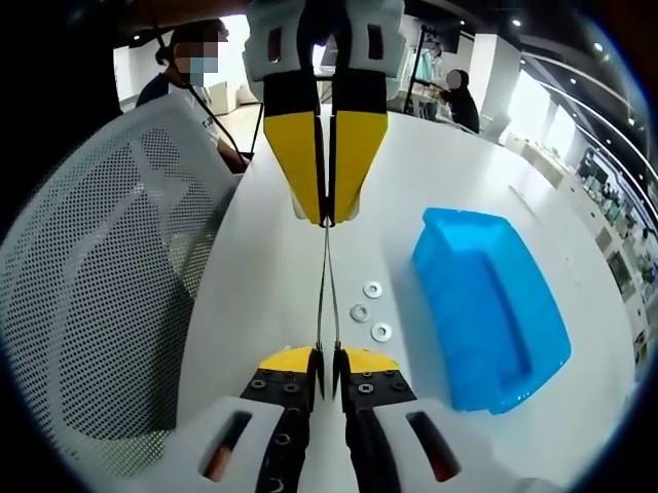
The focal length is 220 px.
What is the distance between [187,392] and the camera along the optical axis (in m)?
0.104

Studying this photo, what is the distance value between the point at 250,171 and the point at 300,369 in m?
0.288

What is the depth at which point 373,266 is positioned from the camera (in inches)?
7.63

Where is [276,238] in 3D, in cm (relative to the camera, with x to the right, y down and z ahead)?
(-5.3, -1.2, 20.6)

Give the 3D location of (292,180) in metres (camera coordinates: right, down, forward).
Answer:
(-0.015, -0.027, 0.080)

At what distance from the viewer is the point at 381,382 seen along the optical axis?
72 mm

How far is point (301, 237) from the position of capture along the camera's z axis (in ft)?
0.688

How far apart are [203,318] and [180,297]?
0.171 ft

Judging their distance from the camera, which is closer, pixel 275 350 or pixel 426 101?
pixel 275 350

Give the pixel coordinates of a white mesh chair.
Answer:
(114, 258)

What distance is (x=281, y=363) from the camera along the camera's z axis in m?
0.086

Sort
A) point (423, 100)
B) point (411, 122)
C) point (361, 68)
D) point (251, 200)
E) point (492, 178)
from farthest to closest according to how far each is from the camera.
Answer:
1. point (423, 100)
2. point (411, 122)
3. point (492, 178)
4. point (251, 200)
5. point (361, 68)

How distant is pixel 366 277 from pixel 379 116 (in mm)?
137

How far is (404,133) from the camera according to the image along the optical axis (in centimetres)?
48.4

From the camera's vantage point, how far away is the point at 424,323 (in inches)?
6.26

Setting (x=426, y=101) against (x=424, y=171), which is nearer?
(x=424, y=171)

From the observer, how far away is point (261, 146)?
0.355m

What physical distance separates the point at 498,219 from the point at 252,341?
0.848ft
